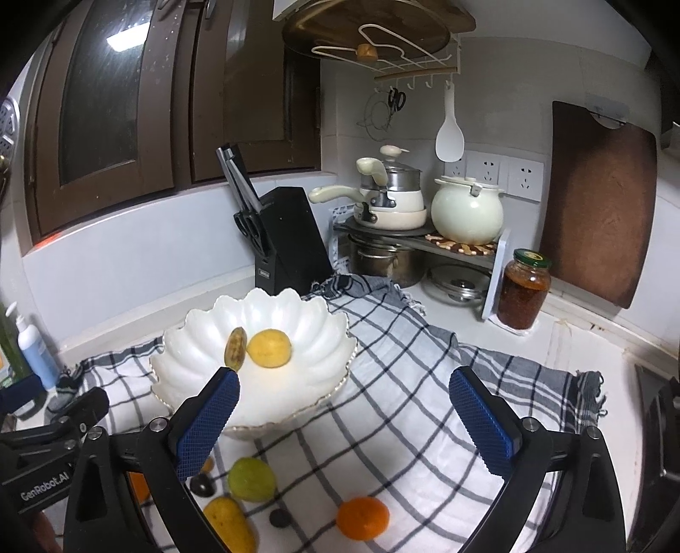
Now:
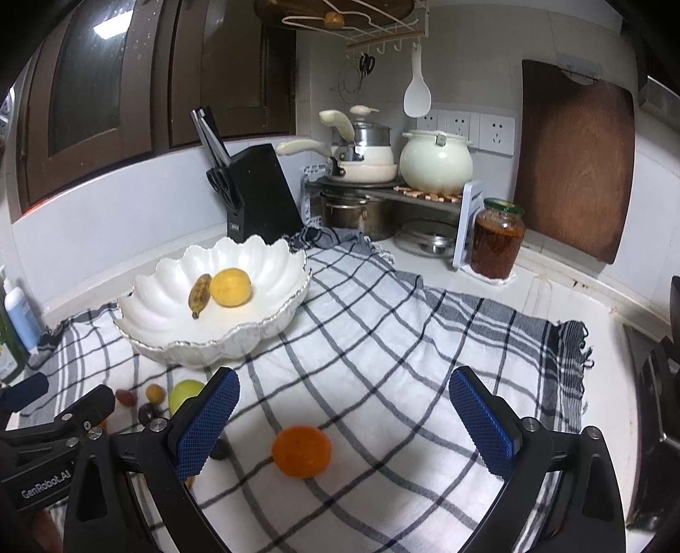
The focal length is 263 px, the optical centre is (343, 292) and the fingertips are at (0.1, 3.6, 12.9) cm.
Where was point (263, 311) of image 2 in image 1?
[304, 374]
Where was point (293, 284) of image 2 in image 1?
[334, 347]
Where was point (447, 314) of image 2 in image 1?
[480, 373]
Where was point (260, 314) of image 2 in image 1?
[301, 378]
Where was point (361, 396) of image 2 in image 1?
[407, 462]
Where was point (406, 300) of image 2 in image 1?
[442, 360]
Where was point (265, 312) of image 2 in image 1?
[307, 376]
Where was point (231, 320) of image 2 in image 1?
[272, 382]
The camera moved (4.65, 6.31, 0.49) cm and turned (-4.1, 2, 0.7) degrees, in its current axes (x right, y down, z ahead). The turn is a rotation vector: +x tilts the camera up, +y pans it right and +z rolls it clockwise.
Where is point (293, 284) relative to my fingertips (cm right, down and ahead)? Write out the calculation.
Match in image 1: (334, 347)
Lens distortion: small
Corrected for the turn = (334, 347) rotated by (4.1, -2, -0.7) degrees = (326, 328)
Disparity in y = 328 - 284 = 44 px
Pixels from centre = 328 - 292 = 36 px
Depth = (focal length × move down - pixels from centre × move ahead) / disparity = (263 × 6.31 - 36 × 0.49) / 44 = (1659.53 - 17.64) / 44 = 1641.89 / 44 = 37.3 cm
Right of the camera ≈ -7.3 cm
Down from the camera ≈ -1.1 cm
Offset = (right, down, depth) - fingertips = (-7.3, -1.1, 37.3) - (0.1, 3.6, 12.9) = (-7.4, -4.7, 24.4) cm
Between the fingers? no
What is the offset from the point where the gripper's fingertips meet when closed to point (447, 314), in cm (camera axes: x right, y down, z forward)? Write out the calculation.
Match in image 1: (480, 373)
Lens distortion: too large to triangulate
Depth by eye ≈ 35.3 cm
Right of the camera ≈ 14.8 cm
Down from the camera ≈ 3.0 cm
Offset = (right, down, depth) - fingertips = (14.8, 3.0, 35.3) - (0.1, 3.6, 12.9) = (14.7, -0.6, 22.4) cm
Between the fingers? no
